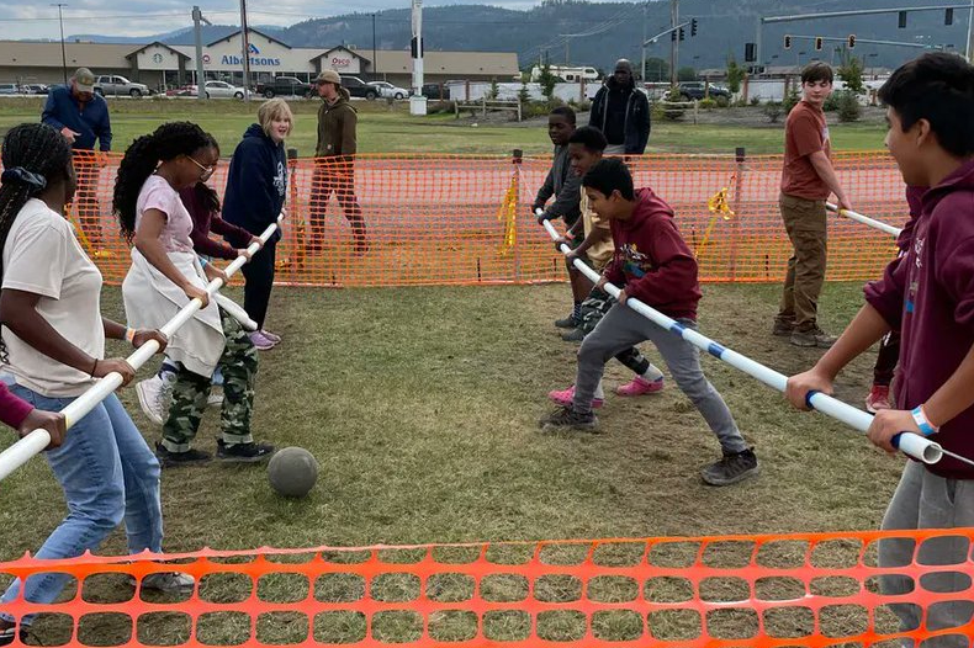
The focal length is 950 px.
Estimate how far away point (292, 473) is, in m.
5.207
